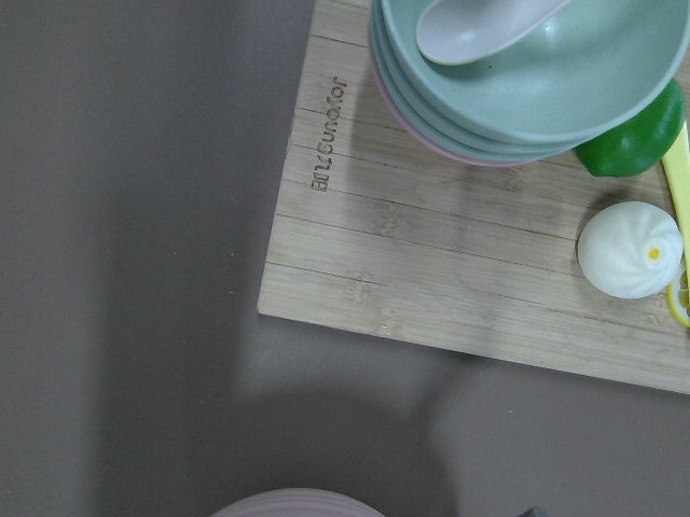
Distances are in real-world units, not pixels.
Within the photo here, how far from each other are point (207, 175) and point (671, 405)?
0.353 meters

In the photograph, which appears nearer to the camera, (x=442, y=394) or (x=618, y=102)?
(x=618, y=102)

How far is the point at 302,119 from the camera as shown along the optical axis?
30.9 centimetres

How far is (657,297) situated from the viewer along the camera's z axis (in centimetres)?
32.7

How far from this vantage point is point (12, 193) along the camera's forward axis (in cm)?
32.0

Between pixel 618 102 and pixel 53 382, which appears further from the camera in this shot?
pixel 53 382

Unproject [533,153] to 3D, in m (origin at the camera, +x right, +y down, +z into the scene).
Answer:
(0.085, -0.047, 0.226)

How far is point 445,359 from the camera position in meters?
0.338

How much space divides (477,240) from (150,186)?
0.213 m

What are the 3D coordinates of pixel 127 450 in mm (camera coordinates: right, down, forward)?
(-148, 131, 336)

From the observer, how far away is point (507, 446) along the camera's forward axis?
13.56 inches

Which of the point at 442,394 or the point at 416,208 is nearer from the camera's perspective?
the point at 416,208

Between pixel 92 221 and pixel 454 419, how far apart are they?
0.275 metres

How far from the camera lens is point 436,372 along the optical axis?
33.8cm

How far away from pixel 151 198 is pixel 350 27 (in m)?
0.166

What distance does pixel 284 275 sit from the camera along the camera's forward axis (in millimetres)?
316

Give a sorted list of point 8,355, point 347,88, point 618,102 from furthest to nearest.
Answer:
point 8,355 → point 347,88 → point 618,102

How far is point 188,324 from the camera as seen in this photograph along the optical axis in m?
0.330

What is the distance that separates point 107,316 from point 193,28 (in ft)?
0.638

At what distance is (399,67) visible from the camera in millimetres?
217

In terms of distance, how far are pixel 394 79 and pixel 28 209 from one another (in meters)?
0.251

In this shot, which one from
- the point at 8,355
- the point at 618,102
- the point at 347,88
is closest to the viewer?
the point at 618,102

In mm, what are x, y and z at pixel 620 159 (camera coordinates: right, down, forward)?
(154, -54, 279)
